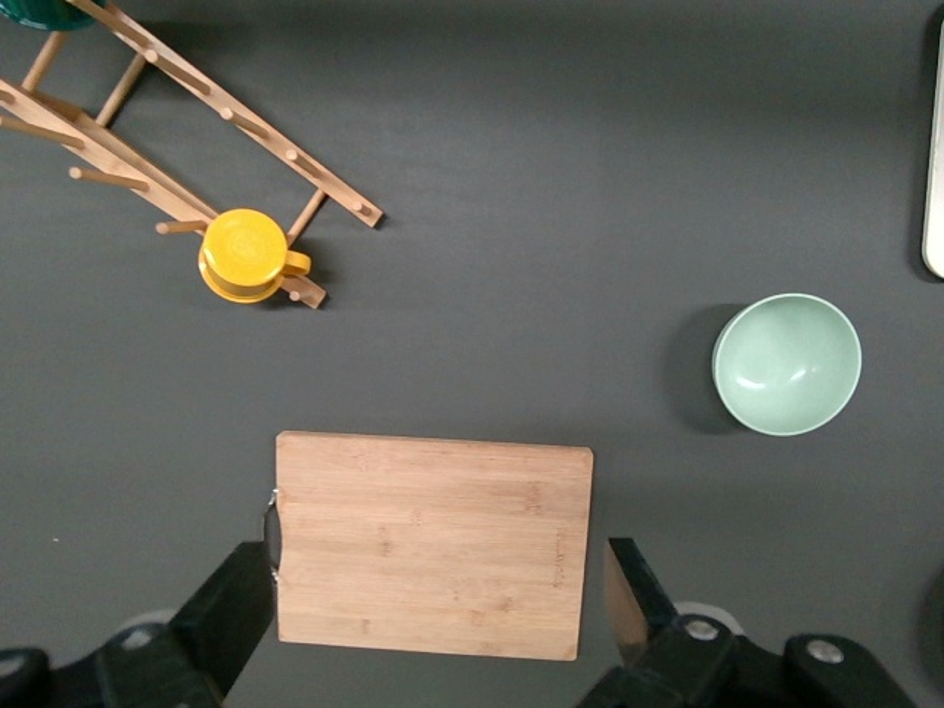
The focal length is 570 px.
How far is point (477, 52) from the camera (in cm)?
54.8
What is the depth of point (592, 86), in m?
0.549
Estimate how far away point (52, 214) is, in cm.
58.3
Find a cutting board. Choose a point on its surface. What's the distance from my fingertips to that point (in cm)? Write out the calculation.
Where the fingertips would meet: pixel (440, 576), depth ≈ 16.4 cm
Cutting board: pixel (444, 546), depth ≈ 60.8 cm
Ahead = object depth - fingertip depth = 60.8 - 16.4 = 44.4 cm
Right of the fingertips ≈ -2.4 cm
Down from the fingertips ≈ 13.6 cm
Distance = √(ahead² + right² + down²) = √(44.4² + (-2.4)² + 13.6²) = 46.5 cm
